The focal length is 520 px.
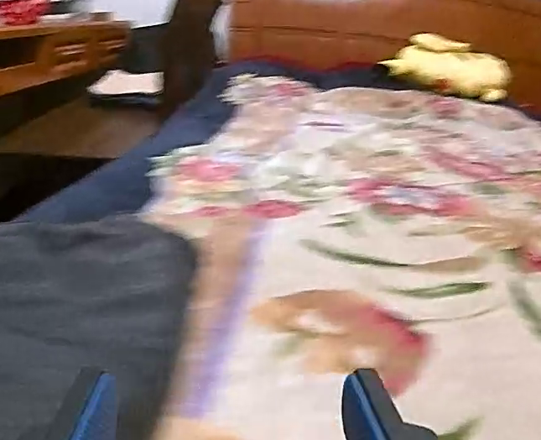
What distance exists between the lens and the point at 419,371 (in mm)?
387

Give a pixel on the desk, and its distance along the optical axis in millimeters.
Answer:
(69,125), 1388 millimeters

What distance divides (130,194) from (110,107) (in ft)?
3.205

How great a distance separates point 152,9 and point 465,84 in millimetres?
1291

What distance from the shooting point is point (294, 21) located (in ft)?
6.192

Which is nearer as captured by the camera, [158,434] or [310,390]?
[158,434]

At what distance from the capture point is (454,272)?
56.1cm

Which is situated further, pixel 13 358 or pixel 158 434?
pixel 158 434

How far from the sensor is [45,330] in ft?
0.934

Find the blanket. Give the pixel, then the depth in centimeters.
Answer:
(487, 293), 52.0 centimeters

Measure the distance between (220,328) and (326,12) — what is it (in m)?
1.723

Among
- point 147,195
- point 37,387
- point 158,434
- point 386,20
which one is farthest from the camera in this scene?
point 386,20

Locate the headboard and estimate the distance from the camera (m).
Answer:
(403, 12), 1.846 m

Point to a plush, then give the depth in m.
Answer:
[449,66], 1.682 m

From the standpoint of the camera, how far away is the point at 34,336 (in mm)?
276

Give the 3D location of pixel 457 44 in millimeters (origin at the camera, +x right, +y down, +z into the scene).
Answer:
(702, -656, 1757)

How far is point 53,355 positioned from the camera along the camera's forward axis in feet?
0.862

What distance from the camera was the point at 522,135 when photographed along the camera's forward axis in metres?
1.477

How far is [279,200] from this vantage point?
0.736 m

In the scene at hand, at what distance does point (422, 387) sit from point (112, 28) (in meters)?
1.846

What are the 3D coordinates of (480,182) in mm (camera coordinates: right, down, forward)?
(410, -76, 949)
